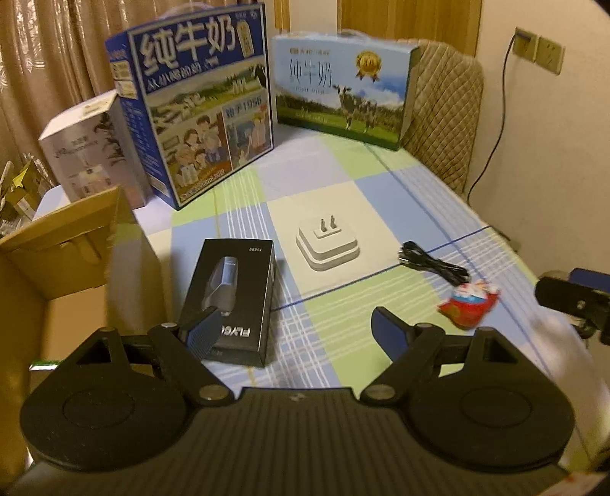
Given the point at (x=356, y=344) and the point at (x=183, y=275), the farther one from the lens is the point at (x=183, y=275).
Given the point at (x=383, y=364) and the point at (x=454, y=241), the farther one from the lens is the point at (x=454, y=241).
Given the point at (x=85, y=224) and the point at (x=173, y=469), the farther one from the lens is the point at (x=85, y=224).
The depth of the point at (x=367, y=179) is 45.0 centimeters.
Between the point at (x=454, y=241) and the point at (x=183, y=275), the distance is 35.7 centimeters.
